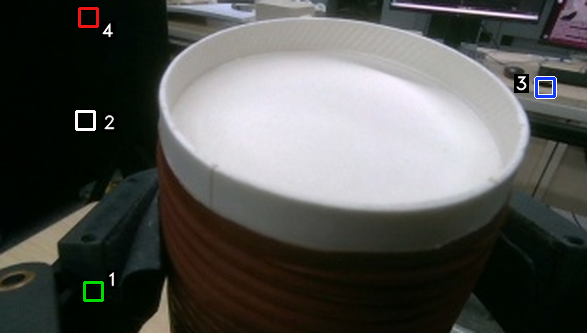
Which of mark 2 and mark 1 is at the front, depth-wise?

Mark 1.

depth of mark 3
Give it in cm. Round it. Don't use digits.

One hundred thirty centimetres.

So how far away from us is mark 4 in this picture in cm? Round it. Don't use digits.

One hundred seventeen centimetres.

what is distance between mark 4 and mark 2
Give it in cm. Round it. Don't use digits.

Thirty-five centimetres.

